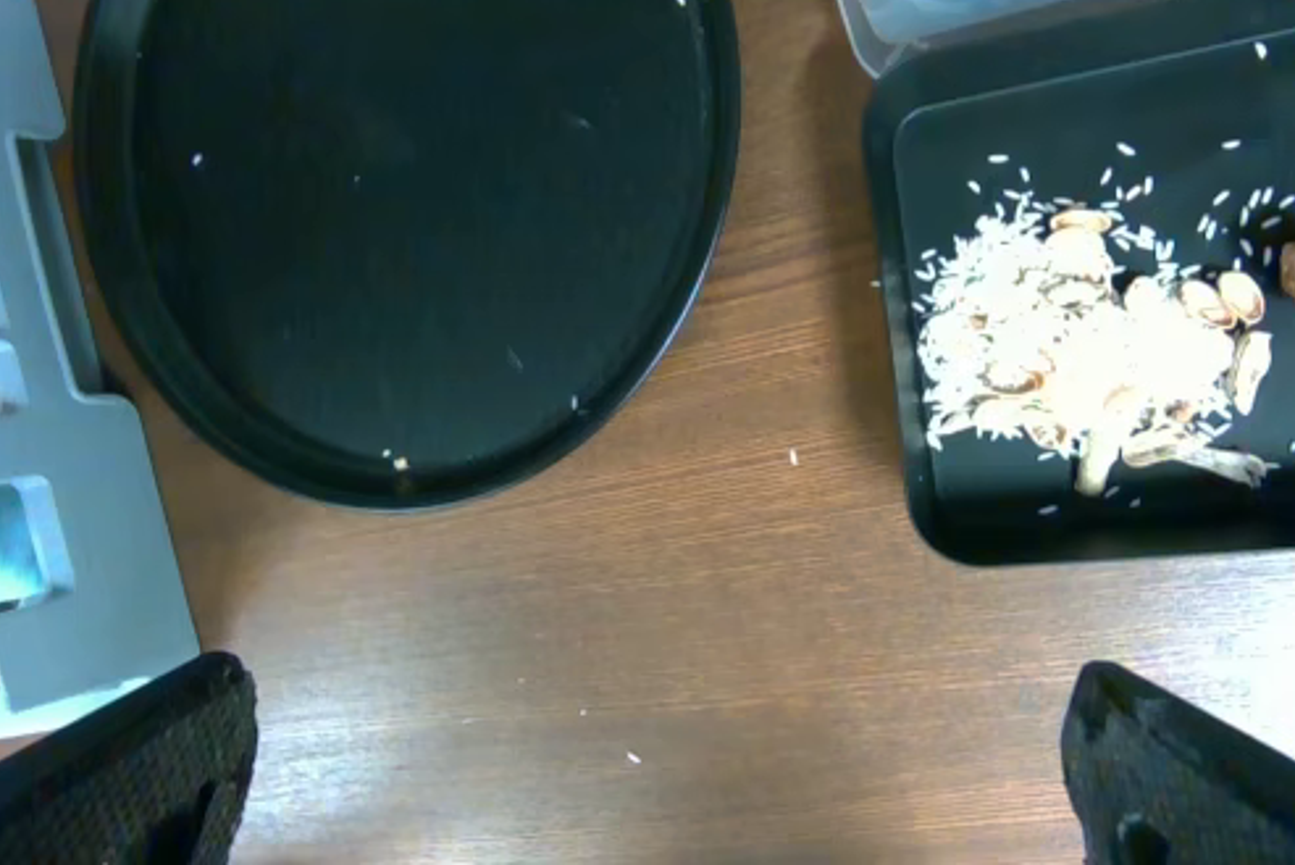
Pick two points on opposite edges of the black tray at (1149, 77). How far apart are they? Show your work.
Physical size ≈ 19.8 cm
Opposite edges: (1181, 0), (1212, 551)
Apparent size = √((1212 − 1181)² + (551 − 0)²) = 552 px
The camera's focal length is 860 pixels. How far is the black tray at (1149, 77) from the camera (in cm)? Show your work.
Depth = focal length × physical size ÷ apparent size = 860 × 19.8 ÷ 552 = 30.8 cm
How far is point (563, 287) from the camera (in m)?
0.392
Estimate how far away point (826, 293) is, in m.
0.359
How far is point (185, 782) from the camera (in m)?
0.082
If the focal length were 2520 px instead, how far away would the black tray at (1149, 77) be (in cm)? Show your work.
Depth = focal length × physical size ÷ apparent size = 2520 × 19.8 ÷ 552 = 90.4 cm
